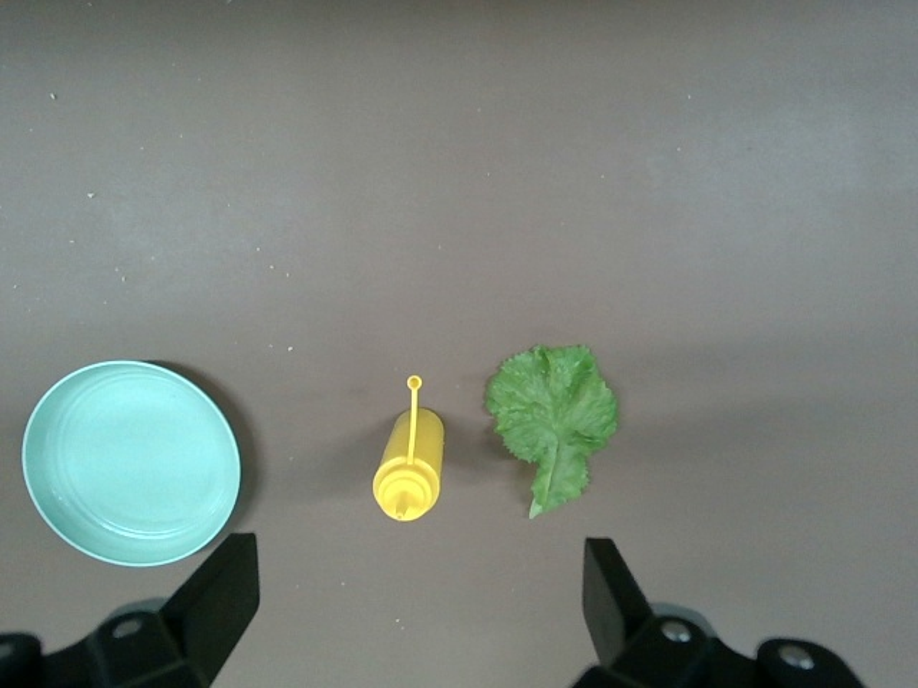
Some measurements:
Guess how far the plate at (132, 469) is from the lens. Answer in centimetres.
Approximately 52.9 centimetres.
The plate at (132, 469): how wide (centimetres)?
Probably around 19.5 centimetres.
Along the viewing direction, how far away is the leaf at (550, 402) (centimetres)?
About 52.1 centimetres.
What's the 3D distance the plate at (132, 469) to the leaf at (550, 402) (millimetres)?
Roughly 404 millimetres in a straight line.
